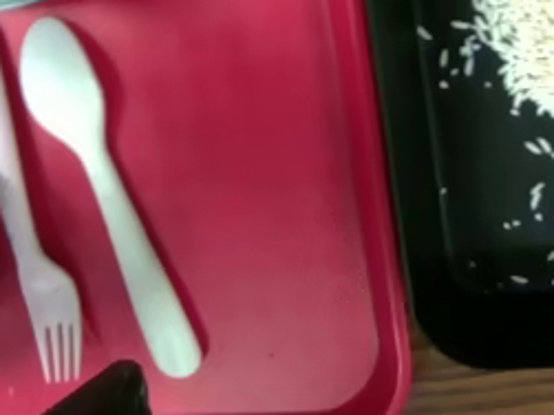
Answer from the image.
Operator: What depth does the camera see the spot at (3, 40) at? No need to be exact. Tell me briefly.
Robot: It's about 30 cm away.
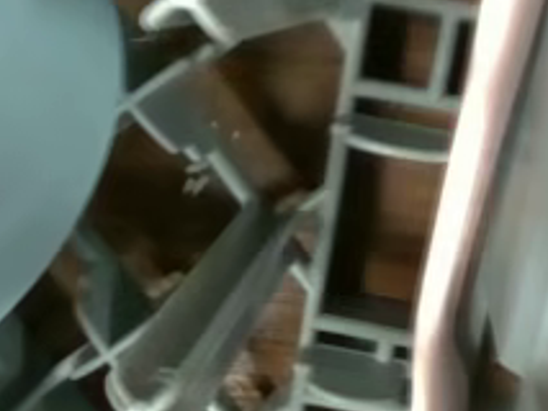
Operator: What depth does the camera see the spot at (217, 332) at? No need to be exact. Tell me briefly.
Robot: It's about 13 cm away.
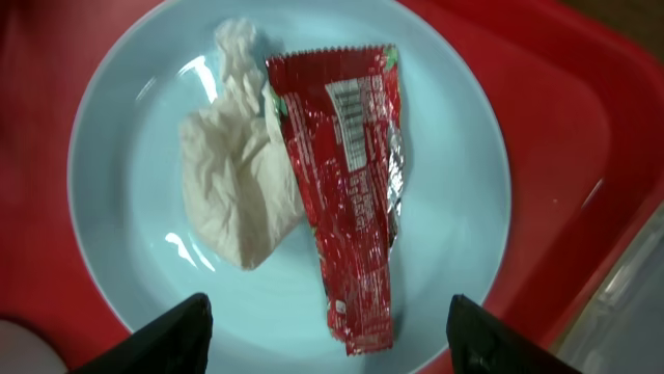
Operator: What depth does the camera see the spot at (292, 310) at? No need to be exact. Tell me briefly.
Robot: It's about 17 cm away.
